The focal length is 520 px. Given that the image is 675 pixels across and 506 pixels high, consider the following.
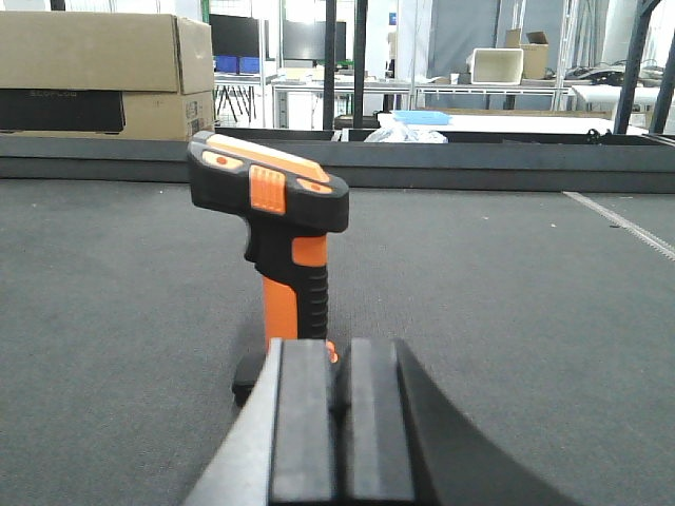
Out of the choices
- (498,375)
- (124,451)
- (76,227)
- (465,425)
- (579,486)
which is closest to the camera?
(465,425)

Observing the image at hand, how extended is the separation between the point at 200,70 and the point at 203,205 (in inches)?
33.84

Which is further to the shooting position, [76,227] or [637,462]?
[76,227]

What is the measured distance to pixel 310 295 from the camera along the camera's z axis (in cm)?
34.7

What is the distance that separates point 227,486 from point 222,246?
2.007ft

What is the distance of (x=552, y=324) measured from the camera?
19.27 inches

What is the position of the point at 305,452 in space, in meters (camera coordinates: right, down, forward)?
(-0.005, 0.034, 0.083)

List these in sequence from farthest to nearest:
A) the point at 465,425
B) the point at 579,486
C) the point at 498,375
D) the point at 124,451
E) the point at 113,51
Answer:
the point at 113,51
the point at 498,375
the point at 124,451
the point at 579,486
the point at 465,425

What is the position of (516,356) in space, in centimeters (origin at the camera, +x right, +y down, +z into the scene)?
(14.8, 9.8, 43.6)

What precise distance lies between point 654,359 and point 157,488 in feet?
1.271

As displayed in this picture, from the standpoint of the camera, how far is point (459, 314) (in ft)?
1.655

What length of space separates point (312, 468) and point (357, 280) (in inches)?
19.60

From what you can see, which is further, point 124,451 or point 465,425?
point 124,451

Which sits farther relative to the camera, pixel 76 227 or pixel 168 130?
pixel 168 130

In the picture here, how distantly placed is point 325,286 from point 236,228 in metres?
0.415

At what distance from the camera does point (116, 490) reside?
29.8 cm

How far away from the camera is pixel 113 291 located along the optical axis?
0.546 m

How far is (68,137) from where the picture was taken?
3.256 ft

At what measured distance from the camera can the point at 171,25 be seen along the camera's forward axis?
927 millimetres

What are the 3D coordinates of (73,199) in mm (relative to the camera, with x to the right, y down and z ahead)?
(-431, -64, 862)

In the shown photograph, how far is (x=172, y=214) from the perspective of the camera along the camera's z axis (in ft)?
2.625

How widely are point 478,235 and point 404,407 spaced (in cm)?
66.2

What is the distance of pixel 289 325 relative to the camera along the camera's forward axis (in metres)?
0.354
